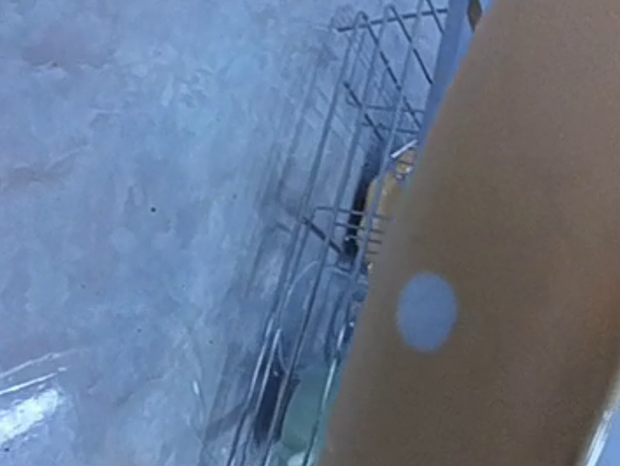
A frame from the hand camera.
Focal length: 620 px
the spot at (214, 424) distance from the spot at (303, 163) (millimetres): 197
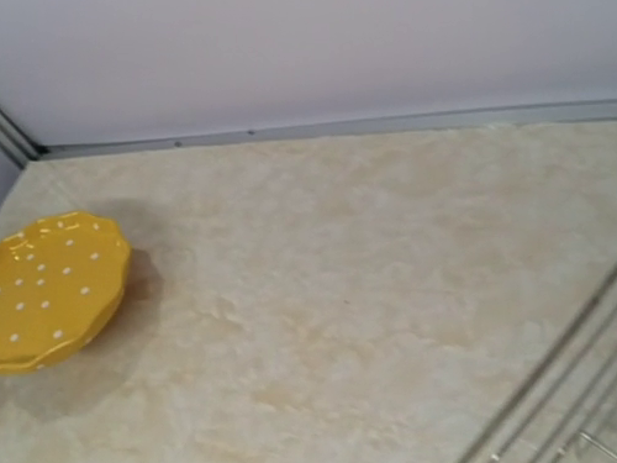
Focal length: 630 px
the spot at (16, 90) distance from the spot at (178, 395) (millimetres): 513
